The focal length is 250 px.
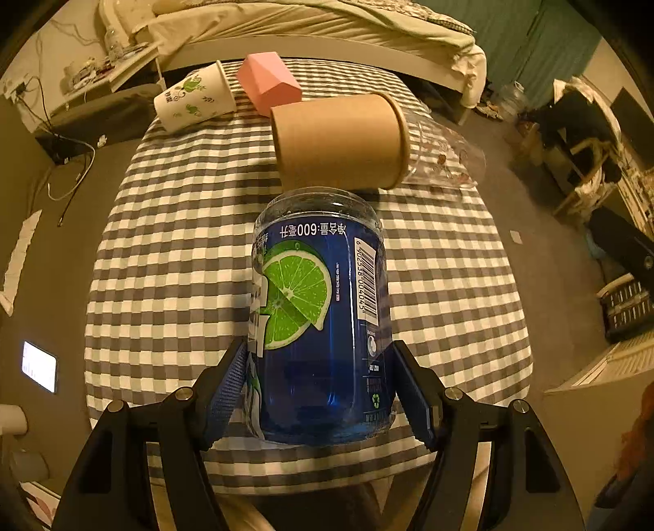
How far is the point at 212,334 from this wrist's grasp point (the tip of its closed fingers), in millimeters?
70

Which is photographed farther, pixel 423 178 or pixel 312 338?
pixel 423 178

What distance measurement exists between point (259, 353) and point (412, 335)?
0.386ft

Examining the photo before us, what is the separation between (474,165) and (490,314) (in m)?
0.138

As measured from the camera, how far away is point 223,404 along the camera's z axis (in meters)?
0.077

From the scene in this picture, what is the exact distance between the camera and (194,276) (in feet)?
0.533

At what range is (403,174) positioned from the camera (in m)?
0.165

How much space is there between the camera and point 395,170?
166mm

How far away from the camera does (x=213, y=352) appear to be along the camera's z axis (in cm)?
14.6

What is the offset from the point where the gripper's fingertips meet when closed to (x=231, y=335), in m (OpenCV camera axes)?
(-0.055, 0.001, 0.021)

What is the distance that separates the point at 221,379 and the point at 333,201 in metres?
0.084

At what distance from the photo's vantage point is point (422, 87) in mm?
1281

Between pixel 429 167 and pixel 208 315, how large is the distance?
0.674 feet

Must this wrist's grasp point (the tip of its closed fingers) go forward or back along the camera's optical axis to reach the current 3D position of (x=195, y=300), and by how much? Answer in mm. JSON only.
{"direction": "forward", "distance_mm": 26}

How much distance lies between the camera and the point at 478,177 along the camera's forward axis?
0.195m

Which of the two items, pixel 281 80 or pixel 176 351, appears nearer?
pixel 176 351

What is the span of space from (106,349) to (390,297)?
8.49 inches

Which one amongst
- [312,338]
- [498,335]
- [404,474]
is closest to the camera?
[312,338]

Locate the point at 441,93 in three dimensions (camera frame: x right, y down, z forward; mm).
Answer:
(882, -1330, 1261)

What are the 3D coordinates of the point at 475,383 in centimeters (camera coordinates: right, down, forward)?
(12.3, 8.0, 15.5)

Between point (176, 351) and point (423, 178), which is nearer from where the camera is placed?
point (176, 351)

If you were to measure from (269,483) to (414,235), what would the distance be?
21.4cm

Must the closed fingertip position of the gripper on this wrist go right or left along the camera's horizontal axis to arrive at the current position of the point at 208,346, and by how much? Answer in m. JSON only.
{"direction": "left", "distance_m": 0.069}

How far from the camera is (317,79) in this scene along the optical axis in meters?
0.294

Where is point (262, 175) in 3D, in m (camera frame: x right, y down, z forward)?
(-0.048, -0.092, 0.203)

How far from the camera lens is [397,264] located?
186mm

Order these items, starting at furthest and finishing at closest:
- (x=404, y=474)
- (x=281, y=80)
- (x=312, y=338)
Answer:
(x=281, y=80), (x=404, y=474), (x=312, y=338)
